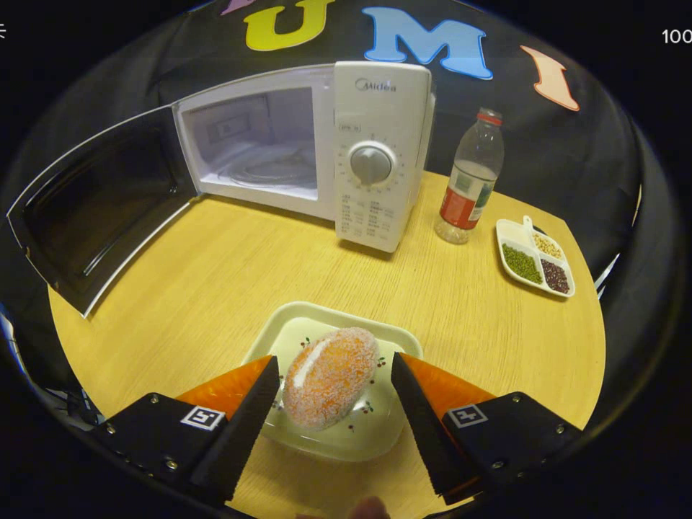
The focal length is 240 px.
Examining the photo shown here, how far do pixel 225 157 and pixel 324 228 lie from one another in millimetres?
289

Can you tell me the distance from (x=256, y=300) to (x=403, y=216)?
0.623 ft

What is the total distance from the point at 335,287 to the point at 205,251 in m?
0.201

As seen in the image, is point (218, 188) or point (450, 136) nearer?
point (218, 188)

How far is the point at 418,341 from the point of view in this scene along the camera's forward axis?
0.196m

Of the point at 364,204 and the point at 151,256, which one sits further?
the point at 151,256

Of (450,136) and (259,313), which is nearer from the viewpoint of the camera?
(259,313)

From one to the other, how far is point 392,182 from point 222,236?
26.1 centimetres

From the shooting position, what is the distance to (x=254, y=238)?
314 mm

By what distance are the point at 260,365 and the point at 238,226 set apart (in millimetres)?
275

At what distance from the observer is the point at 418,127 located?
0.152 meters

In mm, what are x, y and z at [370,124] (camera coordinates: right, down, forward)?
(22, -129, 162)

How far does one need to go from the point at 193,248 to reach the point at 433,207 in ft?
1.323

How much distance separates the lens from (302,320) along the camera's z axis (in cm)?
22.4

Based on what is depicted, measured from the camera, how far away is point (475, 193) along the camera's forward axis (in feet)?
0.788

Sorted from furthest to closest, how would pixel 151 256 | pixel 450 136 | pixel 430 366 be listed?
1. pixel 450 136
2. pixel 151 256
3. pixel 430 366

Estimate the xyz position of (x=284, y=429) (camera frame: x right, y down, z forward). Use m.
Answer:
(-0.049, 0.161, 0.137)

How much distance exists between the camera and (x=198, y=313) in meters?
0.221

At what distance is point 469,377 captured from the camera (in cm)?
17.4

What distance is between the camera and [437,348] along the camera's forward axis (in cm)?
20.0

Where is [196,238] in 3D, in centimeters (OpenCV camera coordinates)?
(-23.7, -3.9, 31.1)

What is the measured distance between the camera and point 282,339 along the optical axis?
20.7 cm

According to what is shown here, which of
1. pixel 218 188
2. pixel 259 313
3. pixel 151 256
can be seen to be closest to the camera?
pixel 259 313
